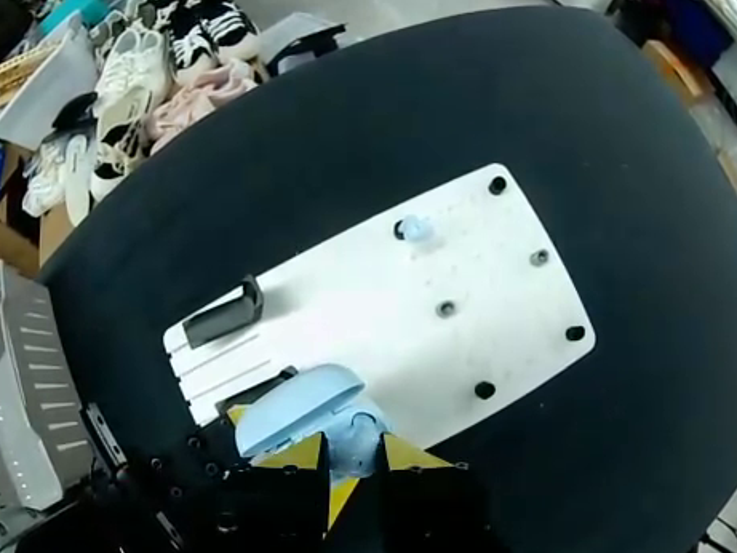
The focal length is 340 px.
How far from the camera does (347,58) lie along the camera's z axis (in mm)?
280

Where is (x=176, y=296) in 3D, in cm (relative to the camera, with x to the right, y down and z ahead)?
(-15.5, 1.3, 24.3)

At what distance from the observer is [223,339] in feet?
0.74

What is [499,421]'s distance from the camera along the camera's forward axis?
0.696 ft

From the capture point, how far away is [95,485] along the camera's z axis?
8.5 cm

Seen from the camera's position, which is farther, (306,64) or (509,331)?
(306,64)

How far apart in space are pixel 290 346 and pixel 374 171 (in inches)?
5.67

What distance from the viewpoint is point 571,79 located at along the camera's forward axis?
26.6 cm

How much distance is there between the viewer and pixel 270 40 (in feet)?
3.94

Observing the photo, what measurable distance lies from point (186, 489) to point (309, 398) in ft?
0.23

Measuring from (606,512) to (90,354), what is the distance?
50.8cm

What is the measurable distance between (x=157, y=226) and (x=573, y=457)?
1.318 ft

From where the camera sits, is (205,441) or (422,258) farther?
(422,258)

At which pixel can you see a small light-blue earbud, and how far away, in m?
[350, 445], 0.100 m

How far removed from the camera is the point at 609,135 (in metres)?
0.25

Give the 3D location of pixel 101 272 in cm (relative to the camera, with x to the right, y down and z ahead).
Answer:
(-25.9, -1.1, 25.4)

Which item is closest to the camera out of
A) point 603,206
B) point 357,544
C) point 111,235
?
point 357,544

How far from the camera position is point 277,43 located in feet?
3.89
